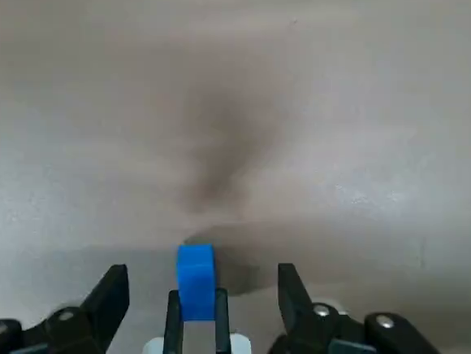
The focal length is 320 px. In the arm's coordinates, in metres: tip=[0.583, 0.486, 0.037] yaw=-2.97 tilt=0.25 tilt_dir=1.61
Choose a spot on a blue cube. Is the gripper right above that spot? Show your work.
Blue cube: at (196, 277)
Where the gripper would land: (205, 270)
Gap right in the image ~ -0.005 m
Gap up in the image ~ 0.000 m
Image right, in the arm's axes = (cos(yaw), sin(yaw)) = (cos(-2.97), sin(-2.97)) = (-0.985, -0.171)
Image up, in the arm's axes = (-sin(yaw), cos(yaw)) = (0.171, -0.985)
Move = gap right * image right + gap up * image up = -0.005 * (-0.985, -0.171) + 0.000 * (0.171, -0.985) = (0.005, 0.001) m
Target = tip + move = (0.583, 0.486) + (0.005, 0.001) = (0.588, 0.487) m
Distance to move = sqrt(0.005**2 + 0.001**2) = 0.005 m
Lined up (within 0.02 m)? 0.005 < 0.02, so yes
